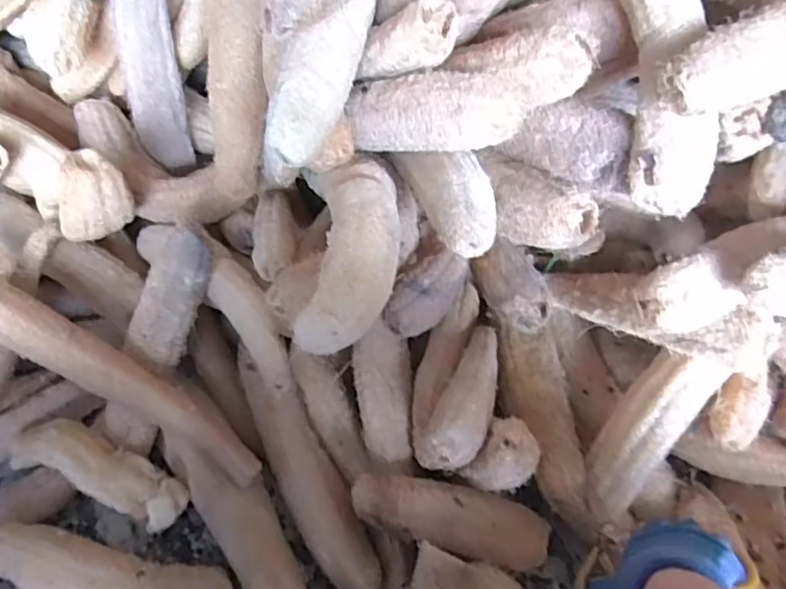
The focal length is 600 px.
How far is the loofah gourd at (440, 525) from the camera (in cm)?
66.2
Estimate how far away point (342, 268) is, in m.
0.60
